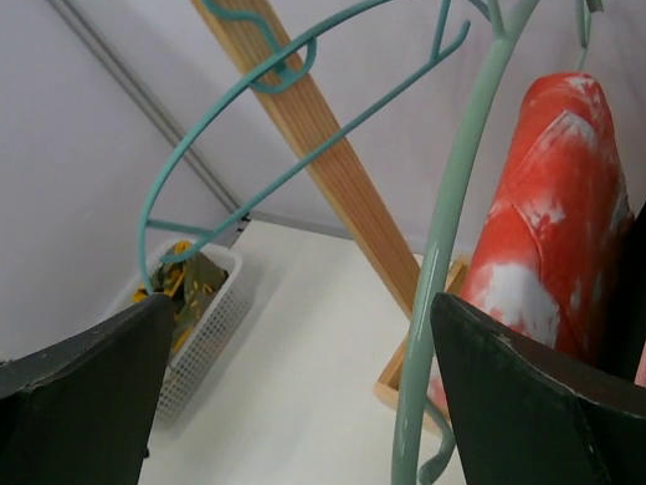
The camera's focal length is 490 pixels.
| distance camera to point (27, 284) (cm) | 83.0 |
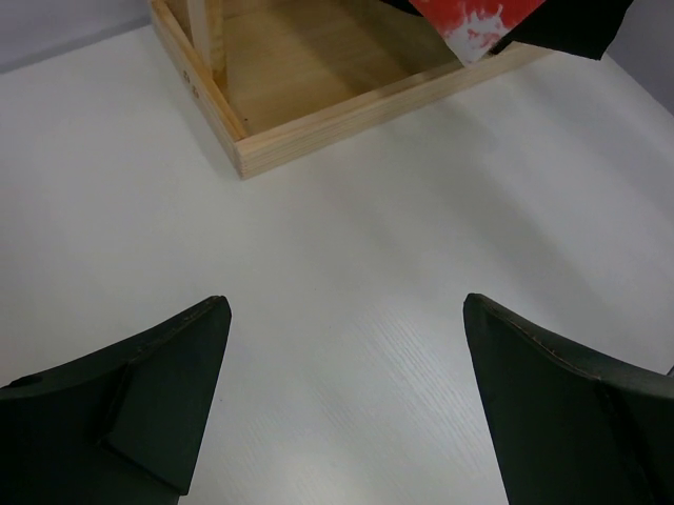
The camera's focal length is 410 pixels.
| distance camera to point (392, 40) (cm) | 56.4 |
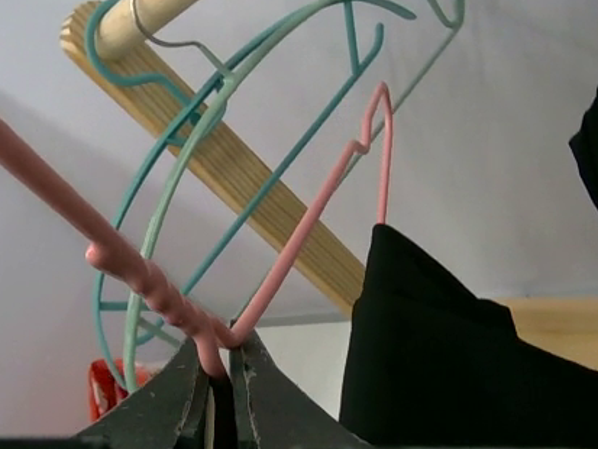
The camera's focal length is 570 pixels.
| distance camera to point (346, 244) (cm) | 80.3 |
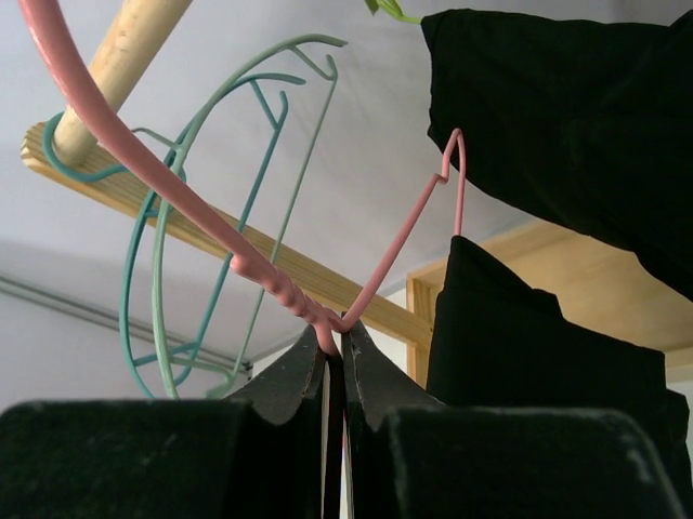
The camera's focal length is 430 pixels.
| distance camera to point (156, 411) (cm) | 3.4 |
